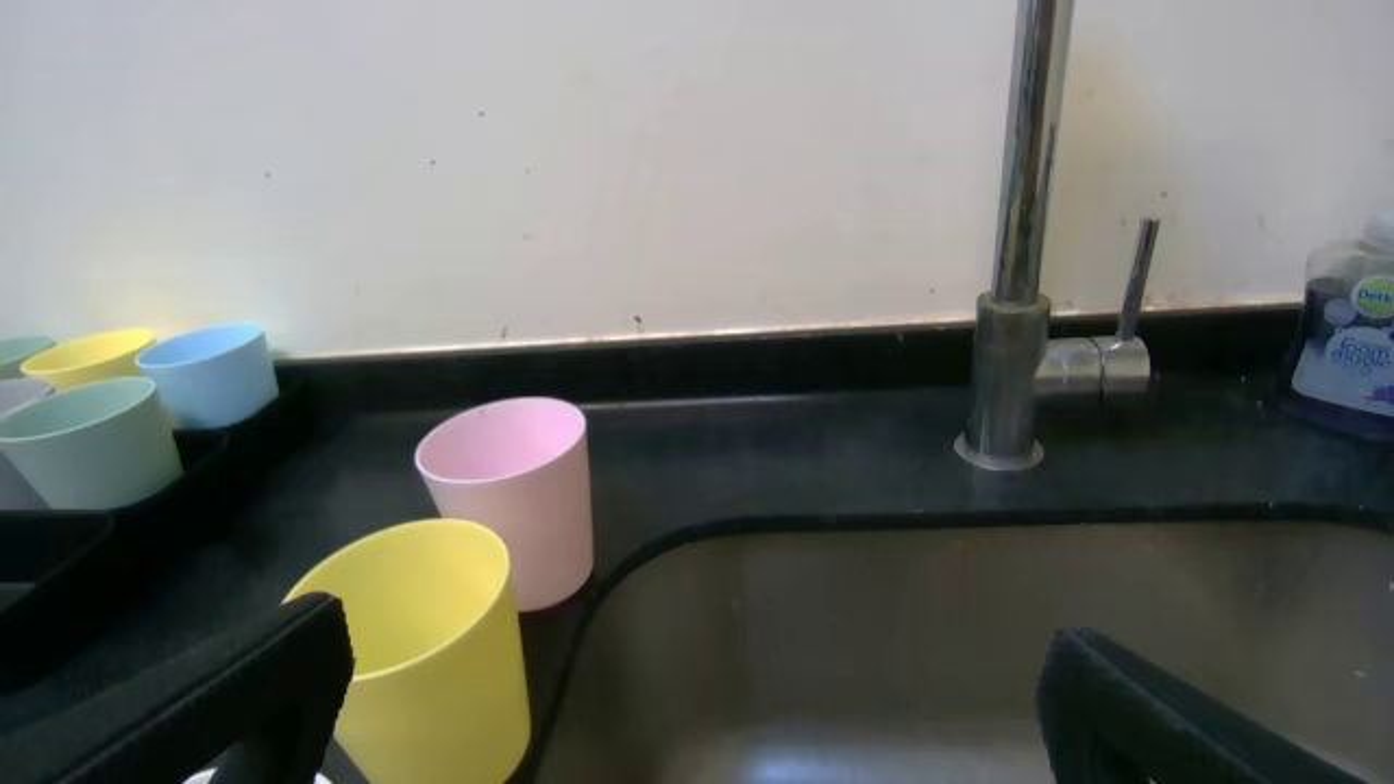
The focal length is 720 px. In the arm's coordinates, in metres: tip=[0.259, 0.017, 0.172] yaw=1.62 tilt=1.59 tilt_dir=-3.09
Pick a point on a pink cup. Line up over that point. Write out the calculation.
Pink cup: pixel (508, 491)
Spot straight below the gripper: below the picture
Error right in the picture ≈ -0.092 m
Error up in the picture ≈ 0.170 m
Picture right, in the arm's axes = (cos(yaw), sin(yaw)) = (cos(1.62), sin(1.62)) = (-0.049, 0.999)
Picture up, in the arm's axes = (-sin(yaw), cos(yaw)) = (-0.999, -0.049)
Move = error right × picture right + error up × picture up = -0.092 × (-0.049, 0.999) + 0.170 × (-0.999, -0.049) = (-0.165, -0.100) m
Target = tip + move = (0.259, 0.017) + (-0.165, -0.100) = (0.094, -0.083) m
Length of the move = √((-0.165)² + (-0.100)²) = 0.193 m
Lined up to begin with (within 0.02 m)? 0.193 ≥ 0.02, so no
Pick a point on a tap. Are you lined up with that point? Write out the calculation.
Tap: pixel (1013, 240)
Spot straight below the gripper: below the picture
Error right in the picture ≈ 0.150 m
Error up in the picture ≈ 0.287 m
Picture right, in the arm's axes = (cos(yaw), sin(yaw)) = (cos(1.62), sin(1.62)) = (-0.049, 0.999)
Picture up, in the arm's axes = (-sin(yaw), cos(yaw)) = (-0.999, -0.049)
Move = error right × picture right + error up × picture up = 0.150 × (-0.049, 0.999) + 0.287 × (-0.999, -0.049) = (-0.294, 0.136) m
Target = tip + move = (0.259, 0.017) + (-0.294, 0.136) = (-0.035, 0.153) m
Length of the move = √((-0.294)² + 0.136²) = 0.324 m
Lined up (within 0.02 m)? 0.324 ≥ 0.02, so no
